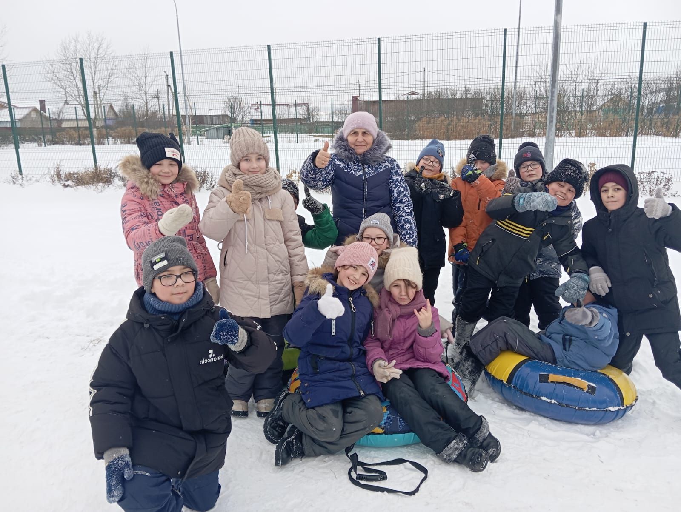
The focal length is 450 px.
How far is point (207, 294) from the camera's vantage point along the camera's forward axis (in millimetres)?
2455

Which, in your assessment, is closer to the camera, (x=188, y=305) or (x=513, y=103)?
(x=188, y=305)

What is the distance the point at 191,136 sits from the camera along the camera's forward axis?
39.0 ft

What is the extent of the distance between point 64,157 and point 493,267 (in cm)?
1394

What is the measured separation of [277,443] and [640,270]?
2798 mm

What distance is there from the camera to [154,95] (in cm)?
1237

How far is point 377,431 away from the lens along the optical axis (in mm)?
2816

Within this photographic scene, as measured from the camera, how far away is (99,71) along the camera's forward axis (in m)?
12.0

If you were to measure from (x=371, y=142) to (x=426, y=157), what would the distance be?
570 mm

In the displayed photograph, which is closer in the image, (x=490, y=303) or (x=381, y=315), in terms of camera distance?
(x=381, y=315)

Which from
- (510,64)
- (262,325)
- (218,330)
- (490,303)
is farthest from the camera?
(510,64)

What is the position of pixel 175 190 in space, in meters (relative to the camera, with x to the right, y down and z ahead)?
(-1.19, -0.47, 3.20)

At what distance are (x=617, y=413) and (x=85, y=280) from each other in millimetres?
5133

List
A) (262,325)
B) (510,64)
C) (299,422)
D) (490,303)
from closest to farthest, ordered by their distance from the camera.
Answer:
(299,422), (262,325), (490,303), (510,64)

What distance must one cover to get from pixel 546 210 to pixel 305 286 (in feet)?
6.27

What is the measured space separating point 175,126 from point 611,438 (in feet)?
42.6

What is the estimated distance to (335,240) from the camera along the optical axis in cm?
369

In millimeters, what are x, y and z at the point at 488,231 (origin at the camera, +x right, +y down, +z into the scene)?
(1264, -212, 3795)

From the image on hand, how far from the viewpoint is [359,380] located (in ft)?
9.40

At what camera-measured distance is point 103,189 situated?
34.1ft

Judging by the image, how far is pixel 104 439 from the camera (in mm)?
1961

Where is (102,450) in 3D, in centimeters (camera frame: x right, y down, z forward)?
(-105, 86, 196)

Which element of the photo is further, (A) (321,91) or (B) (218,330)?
(A) (321,91)
